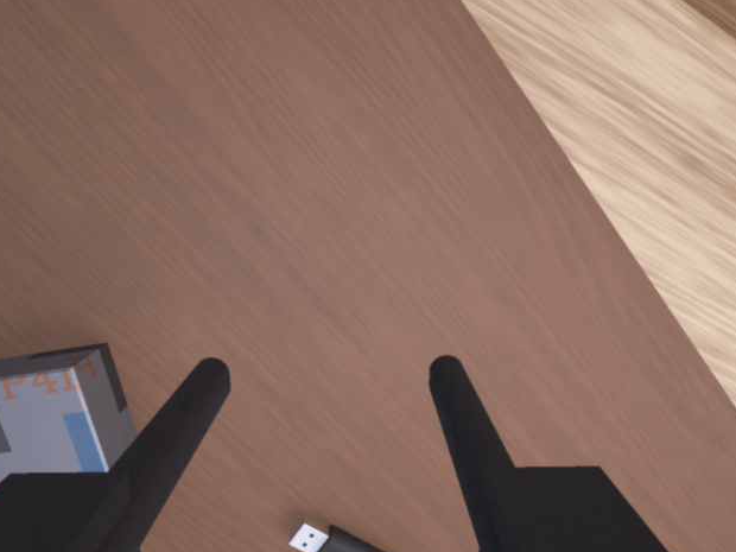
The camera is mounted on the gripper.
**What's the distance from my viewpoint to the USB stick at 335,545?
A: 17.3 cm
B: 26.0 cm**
A

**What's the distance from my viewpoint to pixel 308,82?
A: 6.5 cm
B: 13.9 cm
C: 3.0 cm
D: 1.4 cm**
B

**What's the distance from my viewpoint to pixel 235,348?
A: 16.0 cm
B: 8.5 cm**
A

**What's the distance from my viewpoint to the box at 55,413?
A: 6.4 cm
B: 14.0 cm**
B

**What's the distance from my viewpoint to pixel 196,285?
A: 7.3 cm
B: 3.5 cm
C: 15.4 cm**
C

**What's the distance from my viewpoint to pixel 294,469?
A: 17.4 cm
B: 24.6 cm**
A

